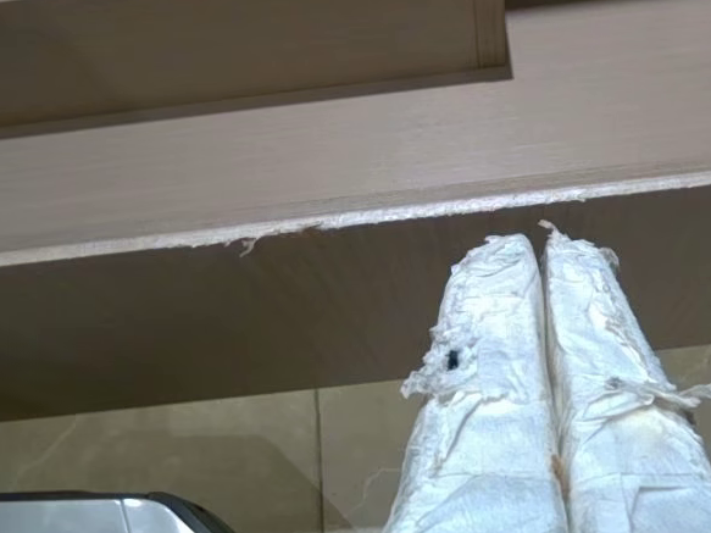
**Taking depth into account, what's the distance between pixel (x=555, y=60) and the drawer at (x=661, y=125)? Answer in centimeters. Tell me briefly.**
It's about 8.7 centimetres.

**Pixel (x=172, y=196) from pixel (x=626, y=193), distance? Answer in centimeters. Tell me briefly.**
My estimate is 35.2 centimetres.

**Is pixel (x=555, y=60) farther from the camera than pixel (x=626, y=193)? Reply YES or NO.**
YES

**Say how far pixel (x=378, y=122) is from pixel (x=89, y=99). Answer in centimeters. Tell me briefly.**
Roughly 19.5 centimetres.

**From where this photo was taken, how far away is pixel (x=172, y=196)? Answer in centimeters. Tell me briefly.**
That's 55.0 centimetres.

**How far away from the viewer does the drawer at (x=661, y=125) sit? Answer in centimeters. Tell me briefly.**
That's 50.2 centimetres.

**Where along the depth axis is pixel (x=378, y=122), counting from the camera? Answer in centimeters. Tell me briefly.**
The depth is 54.0 centimetres.

